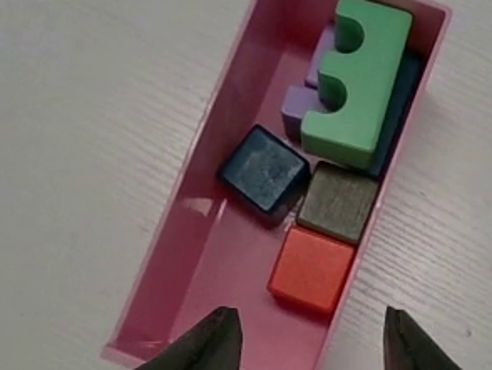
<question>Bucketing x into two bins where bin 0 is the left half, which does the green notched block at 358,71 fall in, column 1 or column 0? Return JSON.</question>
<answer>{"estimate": "column 1"}</answer>
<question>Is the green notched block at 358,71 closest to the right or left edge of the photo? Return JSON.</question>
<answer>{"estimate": "right"}</answer>
